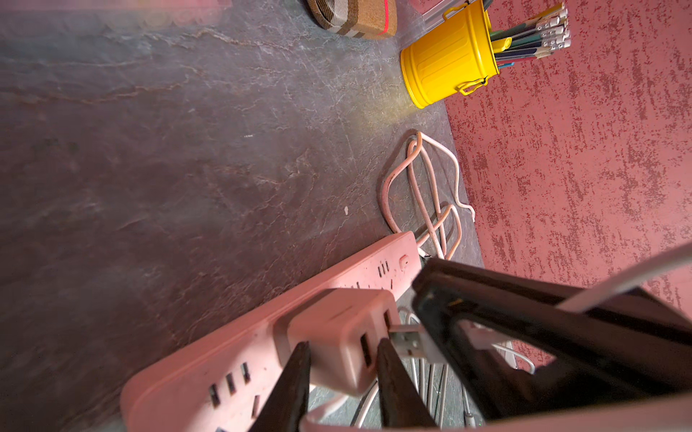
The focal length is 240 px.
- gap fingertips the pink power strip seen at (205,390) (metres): 0.052
